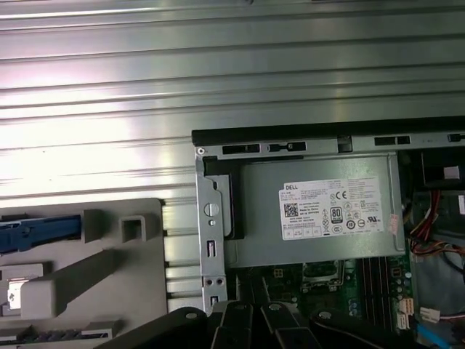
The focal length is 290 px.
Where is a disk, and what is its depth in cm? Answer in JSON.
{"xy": [35, 233], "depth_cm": 25.2}
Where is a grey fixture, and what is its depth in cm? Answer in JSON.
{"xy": [108, 270], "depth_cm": 34.3}
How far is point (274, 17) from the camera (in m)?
0.39
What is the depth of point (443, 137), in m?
0.21
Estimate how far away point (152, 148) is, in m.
0.37
